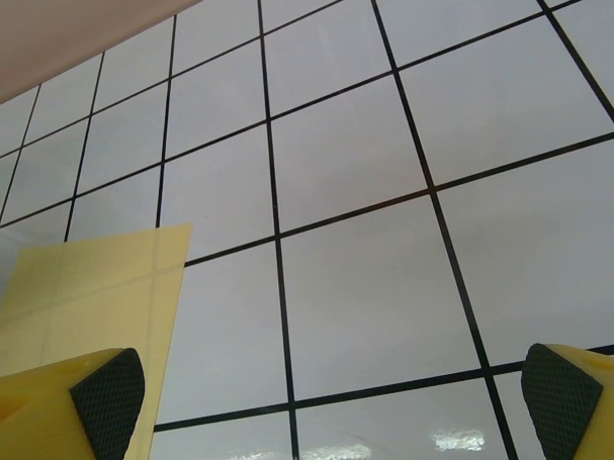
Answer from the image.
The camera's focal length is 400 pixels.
Prompt: Estimate how much forward motion is left before the fingertips come level with the yellow sheet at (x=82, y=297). Answer in centimetres. Number only.
Response: 17.5

Prompt: How big is the sideways gap from the hand to the yellow sheet, and which way (centimetres)? Number only. Positive means right.
Response: -18.6

